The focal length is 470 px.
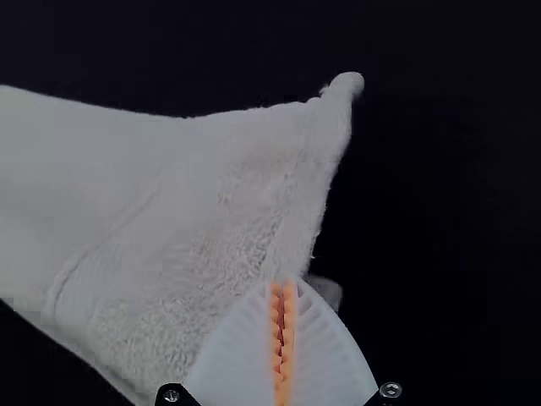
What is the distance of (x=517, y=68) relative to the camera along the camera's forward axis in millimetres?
187

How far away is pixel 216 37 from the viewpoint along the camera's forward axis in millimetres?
248

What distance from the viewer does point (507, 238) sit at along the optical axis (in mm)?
168

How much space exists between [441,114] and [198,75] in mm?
130

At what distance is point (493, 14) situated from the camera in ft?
0.654

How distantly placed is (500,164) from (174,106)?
167 mm

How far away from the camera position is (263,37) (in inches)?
9.35

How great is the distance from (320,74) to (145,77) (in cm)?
10.6

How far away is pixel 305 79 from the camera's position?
22.0 centimetres

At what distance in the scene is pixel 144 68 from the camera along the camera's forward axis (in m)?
0.259

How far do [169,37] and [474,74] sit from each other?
0.179 m

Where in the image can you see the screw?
(391, 390)

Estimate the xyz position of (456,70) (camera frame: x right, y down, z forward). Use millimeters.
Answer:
(85, -68, 197)

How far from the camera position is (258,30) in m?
0.240

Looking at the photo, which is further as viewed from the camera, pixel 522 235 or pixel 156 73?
pixel 156 73

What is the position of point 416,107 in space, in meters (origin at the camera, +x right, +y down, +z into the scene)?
(0.063, -0.047, 0.197)
